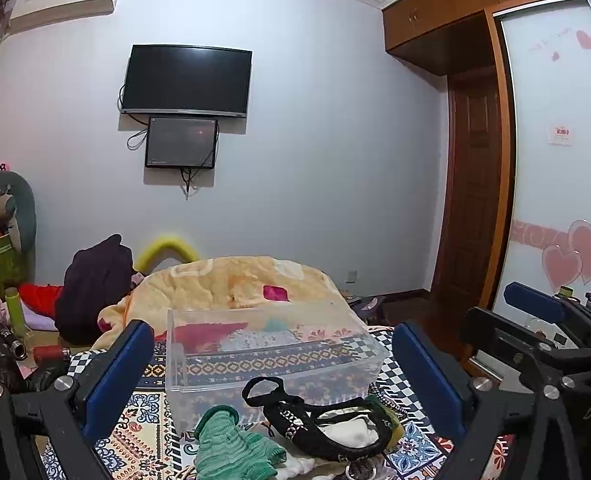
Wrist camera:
**Question:** At what distance from the camera does the folded yellow blanket at pixel (236, 285) appear? Roughly is fine.
**Answer:** about 909 mm

**Question:** From the camera, how far is the point at (137, 57)? Roughly is fine.
**Answer:** about 1202 mm

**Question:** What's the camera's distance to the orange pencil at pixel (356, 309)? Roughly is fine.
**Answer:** orange pencil not found

**Question:** Could you work out the distance between the point at (210, 430) and the black trimmed garment at pixel (311, 425)? Roughly is fine.
**Answer:** about 90 mm

